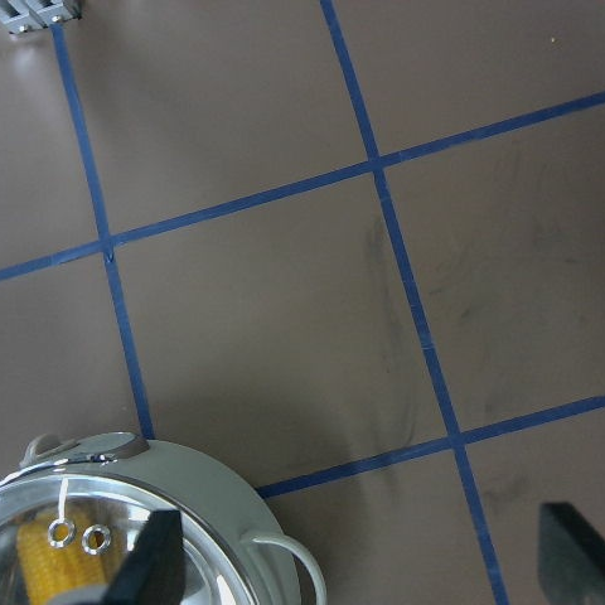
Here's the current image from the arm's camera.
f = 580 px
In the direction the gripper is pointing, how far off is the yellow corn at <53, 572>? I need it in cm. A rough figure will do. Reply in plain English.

The fingertips would draw even with the yellow corn at <53, 572> after a forward move of 23 cm.

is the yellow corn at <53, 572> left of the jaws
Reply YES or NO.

YES

